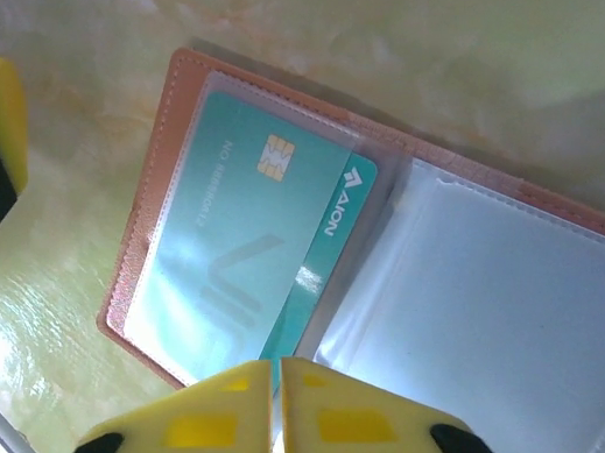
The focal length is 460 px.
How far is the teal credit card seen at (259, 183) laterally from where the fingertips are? 0.4 cm to the left
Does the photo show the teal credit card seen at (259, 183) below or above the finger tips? above
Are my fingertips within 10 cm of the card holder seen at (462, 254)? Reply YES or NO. YES
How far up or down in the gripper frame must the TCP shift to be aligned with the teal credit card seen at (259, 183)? 2.3 cm up
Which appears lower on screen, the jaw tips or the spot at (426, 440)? the spot at (426, 440)
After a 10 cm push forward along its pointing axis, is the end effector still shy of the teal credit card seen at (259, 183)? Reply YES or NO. NO
